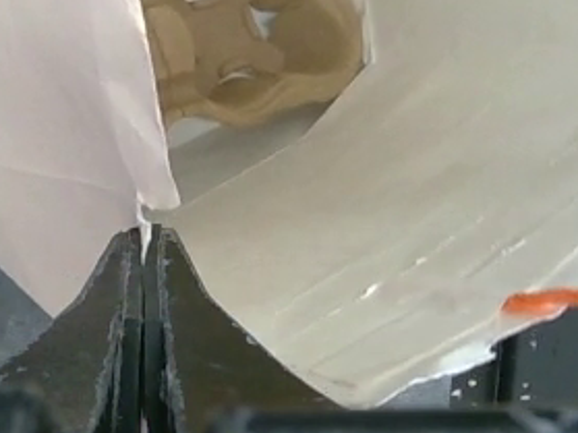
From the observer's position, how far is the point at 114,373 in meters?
0.09

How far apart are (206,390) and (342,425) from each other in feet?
0.15

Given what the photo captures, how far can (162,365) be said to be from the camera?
0.09m

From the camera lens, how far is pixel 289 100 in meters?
0.38

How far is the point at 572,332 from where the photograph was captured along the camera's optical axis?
1.385 feet

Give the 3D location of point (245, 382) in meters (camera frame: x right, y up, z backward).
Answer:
(-0.005, -0.017, -0.084)

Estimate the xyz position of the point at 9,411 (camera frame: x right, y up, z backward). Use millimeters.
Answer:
(-12, -9, -35)

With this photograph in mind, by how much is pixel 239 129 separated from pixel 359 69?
2.49 inches

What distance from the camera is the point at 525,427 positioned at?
3.7 centimetres

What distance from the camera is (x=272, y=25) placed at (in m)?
0.38

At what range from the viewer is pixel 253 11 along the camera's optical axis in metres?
0.37

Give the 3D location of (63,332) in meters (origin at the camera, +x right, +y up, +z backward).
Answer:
(-0.027, -0.014, -0.095)

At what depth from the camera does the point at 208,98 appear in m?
0.37

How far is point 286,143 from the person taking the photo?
0.40 meters
